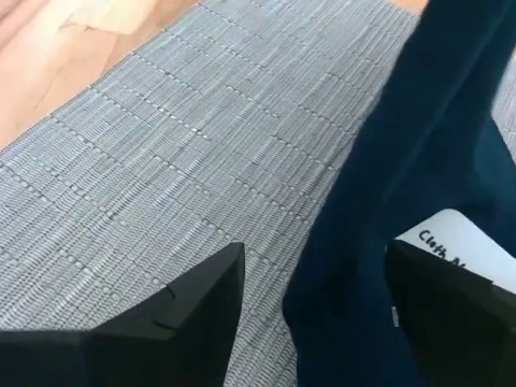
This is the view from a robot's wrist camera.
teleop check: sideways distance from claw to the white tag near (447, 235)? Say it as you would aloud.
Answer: right by fifty-eight millimetres
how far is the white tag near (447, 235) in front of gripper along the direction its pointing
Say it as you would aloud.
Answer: thirty-one millimetres
